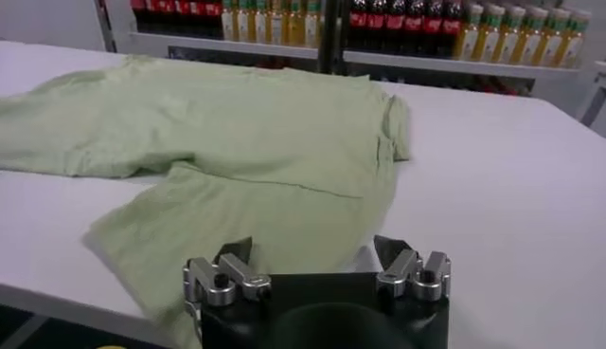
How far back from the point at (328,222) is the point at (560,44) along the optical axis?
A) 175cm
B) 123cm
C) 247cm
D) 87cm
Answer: D
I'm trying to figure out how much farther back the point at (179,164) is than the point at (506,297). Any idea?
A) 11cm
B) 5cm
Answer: A
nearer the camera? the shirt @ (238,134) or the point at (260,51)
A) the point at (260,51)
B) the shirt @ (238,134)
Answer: B
